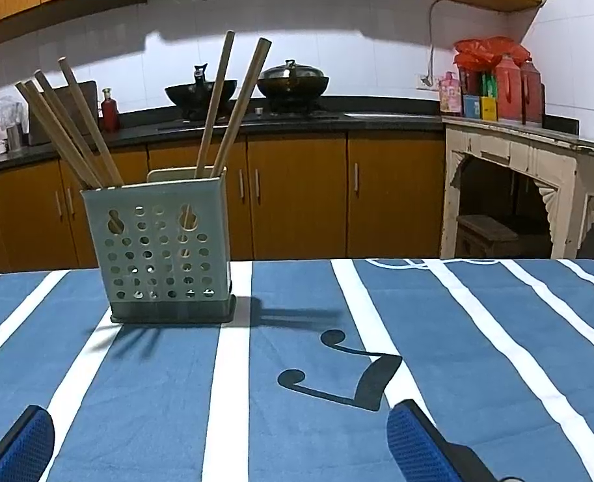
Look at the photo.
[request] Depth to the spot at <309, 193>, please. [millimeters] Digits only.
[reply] 1573
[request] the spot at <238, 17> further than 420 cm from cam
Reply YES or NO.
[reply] NO.
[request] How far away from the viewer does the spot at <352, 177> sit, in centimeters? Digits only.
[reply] 156.7
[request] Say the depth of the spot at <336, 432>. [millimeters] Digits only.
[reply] 251
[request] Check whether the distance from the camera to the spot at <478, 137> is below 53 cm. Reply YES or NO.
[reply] NO.
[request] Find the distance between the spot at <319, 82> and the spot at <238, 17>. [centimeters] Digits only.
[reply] 63.1
